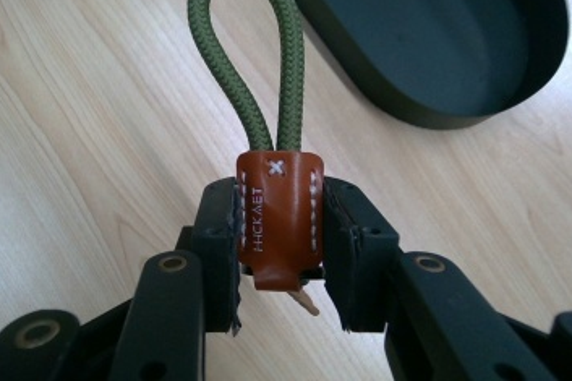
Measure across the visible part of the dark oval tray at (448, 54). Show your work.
True size ~ 15.0 cm
Edge pixels: (339, 60), (561, 60)
Size in the image = 561 - 339 = 222 px
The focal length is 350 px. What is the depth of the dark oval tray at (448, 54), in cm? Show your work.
Depth = focal length * true size / size in the image = 350 * 15.0 / 222 = 23.6 cm
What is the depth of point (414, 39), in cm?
25.6
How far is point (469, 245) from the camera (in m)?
0.238
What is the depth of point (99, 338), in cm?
6.5
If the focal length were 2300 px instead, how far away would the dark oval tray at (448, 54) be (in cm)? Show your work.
Depth = focal length * true size / size in the image = 2300 * 15.0 / 222 = 155.4 cm
